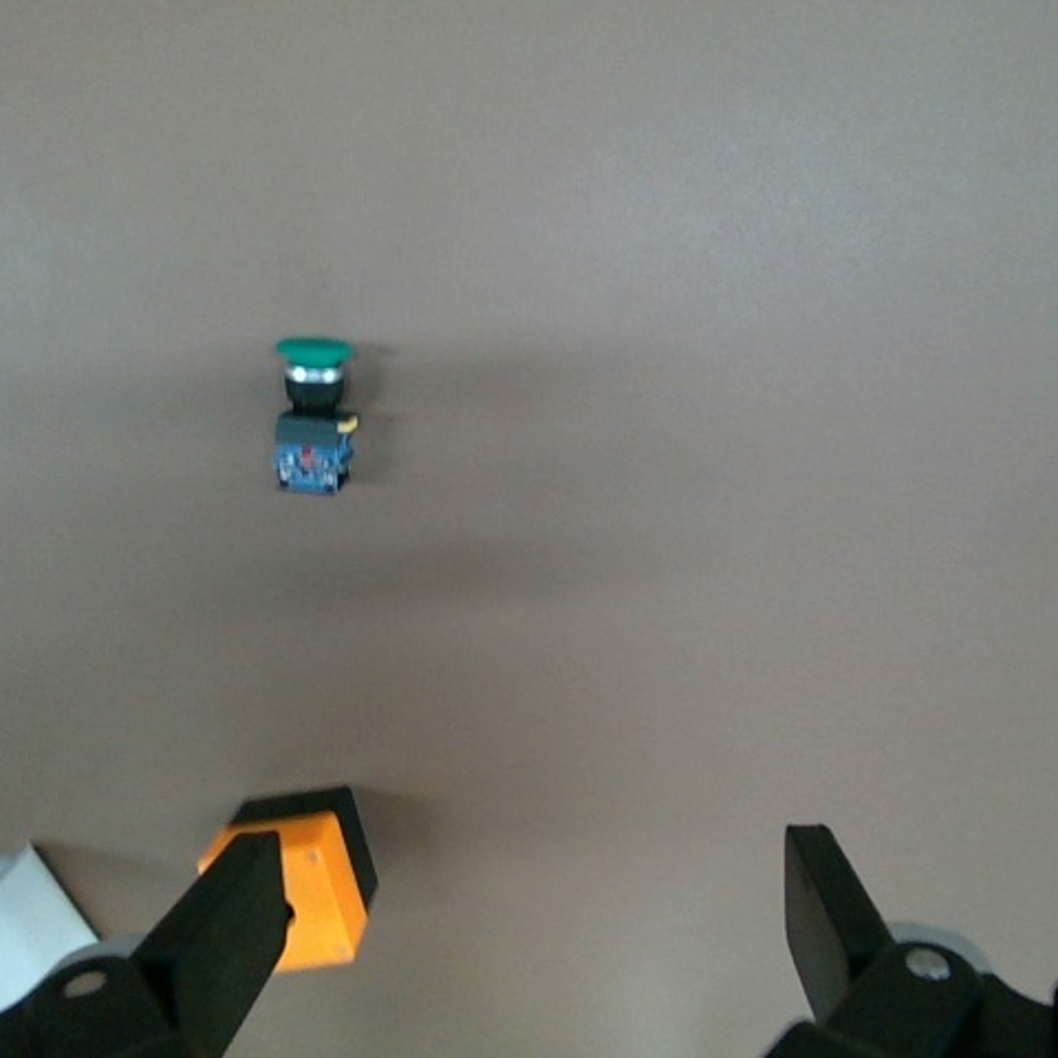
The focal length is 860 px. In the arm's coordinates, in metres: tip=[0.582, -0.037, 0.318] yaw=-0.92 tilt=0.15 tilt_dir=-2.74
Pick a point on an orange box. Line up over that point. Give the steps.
Orange box: at (303, 884)
Going straight down, the gripper lands at: (586, 491)
Gap right in the image ≈ -0.161 m
Gap up in the image ≈ -0.209 m
Image right, in the arm's axes = (cos(yaw), sin(yaw)) = (cos(-0.92), sin(-0.92)) = (0.606, -0.796)
Image up, in the arm's axes = (-sin(yaw), cos(yaw)) = (0.796, 0.606)
Move = gap right * image right + gap up * image up = -0.161 * (0.606, -0.796) + (-0.209) * (0.796, 0.606) = (-0.264, 0.002) m
Goal = tip + move = (0.582, -0.037) + (-0.264, 0.002) = (0.318, -0.035) m
Distance to move = sqrt((-0.264)^2 + 0.002^2) = 0.264 m
Lined up before the move (within 0.02 m)? 0.264 >= 0.02, so no
